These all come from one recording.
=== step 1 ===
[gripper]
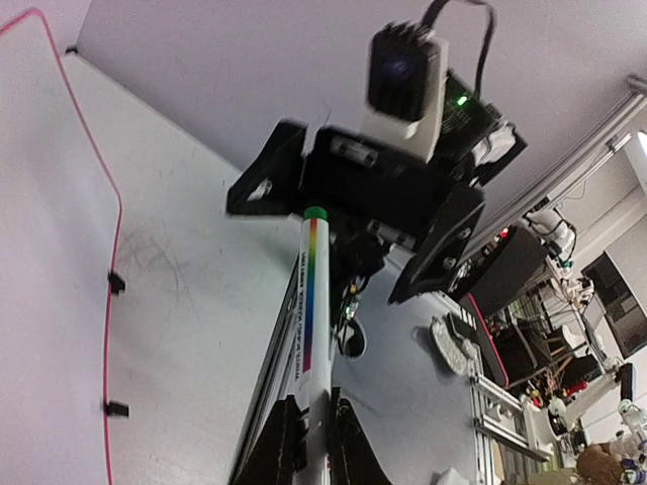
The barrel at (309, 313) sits 9.9 cm from the camera.
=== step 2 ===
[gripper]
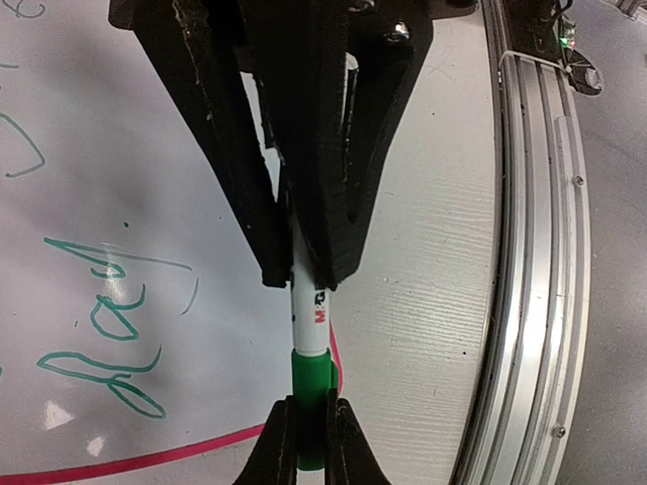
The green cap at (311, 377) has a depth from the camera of 8.3 cm.
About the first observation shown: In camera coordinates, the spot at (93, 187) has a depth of 34.6 cm.
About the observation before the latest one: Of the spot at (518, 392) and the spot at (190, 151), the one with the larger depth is the spot at (518, 392).
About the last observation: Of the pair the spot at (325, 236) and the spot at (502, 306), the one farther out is the spot at (502, 306).
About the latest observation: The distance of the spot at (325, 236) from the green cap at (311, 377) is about 3.8 cm.
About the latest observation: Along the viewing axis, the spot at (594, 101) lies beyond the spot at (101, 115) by 14.6 cm.
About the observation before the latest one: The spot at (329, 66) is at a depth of 58.5 cm.
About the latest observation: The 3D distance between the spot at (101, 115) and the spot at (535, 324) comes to 35.3 cm.
